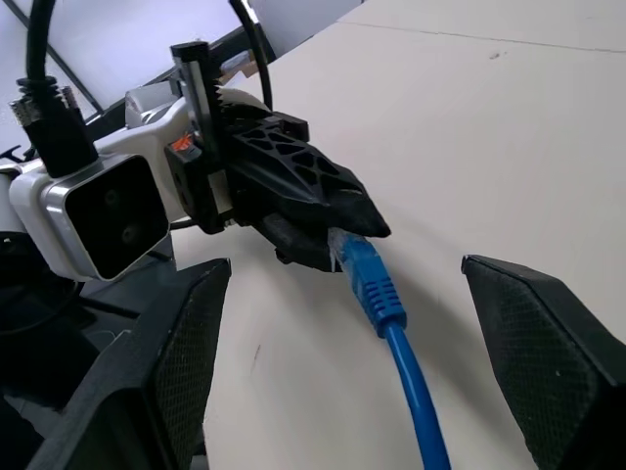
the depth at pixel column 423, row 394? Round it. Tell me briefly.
Looks like 3 inches.
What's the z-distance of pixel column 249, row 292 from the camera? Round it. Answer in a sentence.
The camera is 11 inches from pixel column 249, row 292.
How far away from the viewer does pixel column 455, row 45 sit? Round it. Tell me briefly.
16 inches.
